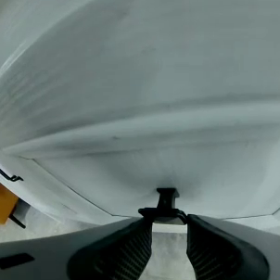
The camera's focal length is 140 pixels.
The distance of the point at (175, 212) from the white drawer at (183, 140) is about 5.5 centimetres.
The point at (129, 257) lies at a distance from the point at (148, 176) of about 5.7 centimetres.
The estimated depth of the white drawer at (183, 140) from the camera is 7.3 centimetres.
